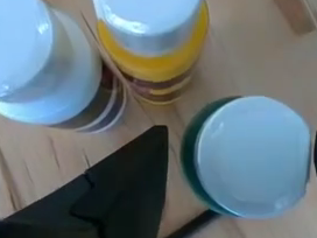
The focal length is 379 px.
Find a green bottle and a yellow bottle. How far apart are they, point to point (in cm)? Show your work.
Green bottle: at (251, 156), depth ≈ 8.5 cm
Yellow bottle: at (151, 12), depth ≈ 8.9 cm
Difference across the image ≈ 4.0 cm
Depth difference = 8.9 − 8.5 = 0.4 cm
Distance = √(difference across the image² + depth difference²) = √(4.0² + 0.4²) = 4.0 cm
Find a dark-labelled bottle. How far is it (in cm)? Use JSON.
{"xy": [11, 54], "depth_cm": 8.3}
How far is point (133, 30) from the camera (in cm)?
8.9
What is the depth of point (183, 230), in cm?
17.3
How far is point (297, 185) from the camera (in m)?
0.085
